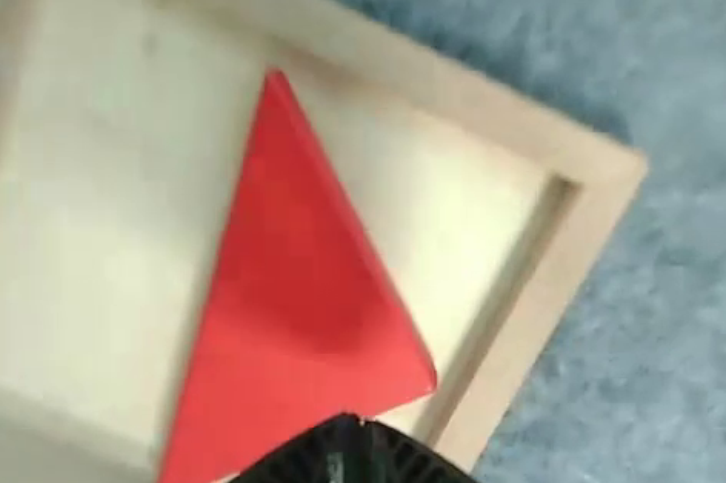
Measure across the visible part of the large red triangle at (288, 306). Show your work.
True size: about 4.4 cm
Endpoints: (211, 286), (422, 342)
Size in pixels = sqrt((422 - 211)^2 + (342 - 286)^2) = 218 px
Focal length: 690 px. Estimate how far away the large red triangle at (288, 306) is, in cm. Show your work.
Distance from the camera = focal length * true size / size in pixels = 690 * 4.4 / 218 = 13.9 cm
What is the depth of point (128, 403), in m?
0.151
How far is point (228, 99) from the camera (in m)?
0.129
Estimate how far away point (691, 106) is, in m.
0.129
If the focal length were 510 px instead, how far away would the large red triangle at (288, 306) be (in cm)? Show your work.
Distance from the camera = focal length * true size / size in pixels = 510 * 4.4 / 218 = 10.3 cm
